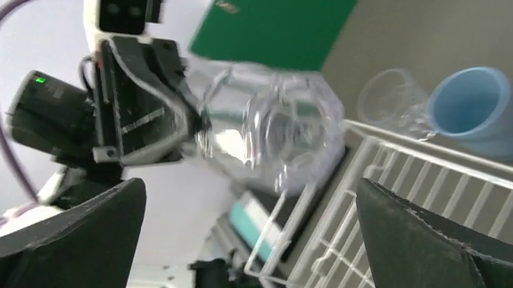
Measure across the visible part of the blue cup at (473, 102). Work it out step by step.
Real size ≈ 10.7 cm
Endpoints: (461, 70), (495, 158)
Apparent size = √((495 − 461)² + (158 − 70)²) = 94 px
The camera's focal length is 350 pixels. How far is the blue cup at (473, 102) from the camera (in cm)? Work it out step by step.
Depth = focal length × real size ÷ apparent size = 350 × 10.7 ÷ 94 = 39.8 cm
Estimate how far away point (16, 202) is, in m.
0.775
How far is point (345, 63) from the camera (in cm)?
73.8
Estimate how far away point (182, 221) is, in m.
0.915
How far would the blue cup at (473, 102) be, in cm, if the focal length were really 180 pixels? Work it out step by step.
Depth = focal length × real size ÷ apparent size = 180 × 10.7 ÷ 94 = 20.5 cm
